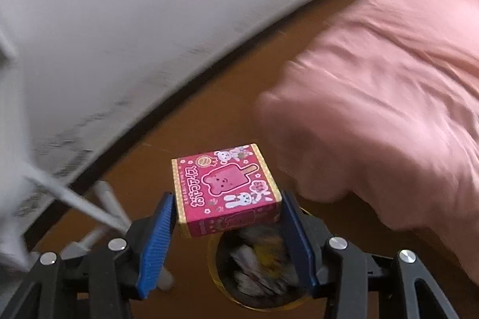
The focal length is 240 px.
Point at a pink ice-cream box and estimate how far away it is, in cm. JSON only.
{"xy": [227, 189], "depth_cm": 11.5}
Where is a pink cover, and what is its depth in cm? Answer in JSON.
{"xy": [413, 106], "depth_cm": 37.1}
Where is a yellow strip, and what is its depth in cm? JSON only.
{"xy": [265, 167], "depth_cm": 12.4}
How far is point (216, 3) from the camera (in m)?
0.898
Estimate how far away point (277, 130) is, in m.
0.455
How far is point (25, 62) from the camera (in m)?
0.506
